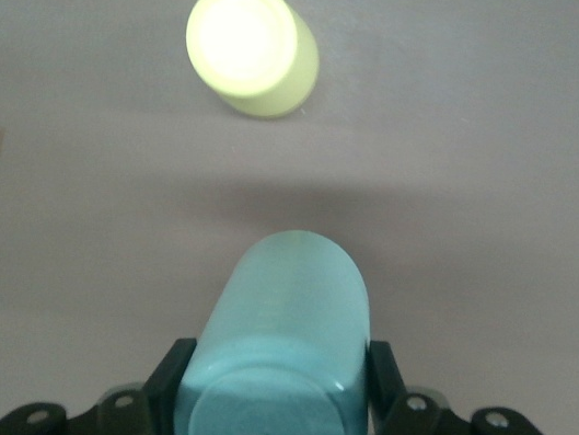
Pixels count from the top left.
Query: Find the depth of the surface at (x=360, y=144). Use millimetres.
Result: around 293 millimetres
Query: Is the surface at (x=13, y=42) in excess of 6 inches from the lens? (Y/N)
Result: Y
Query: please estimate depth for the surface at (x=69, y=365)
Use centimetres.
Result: around 35.1 centimetres
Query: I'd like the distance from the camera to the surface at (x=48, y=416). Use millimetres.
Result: around 110 millimetres
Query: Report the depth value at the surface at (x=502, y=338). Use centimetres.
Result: around 31.6 centimetres
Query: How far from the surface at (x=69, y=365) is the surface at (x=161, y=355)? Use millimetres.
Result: around 76 millimetres
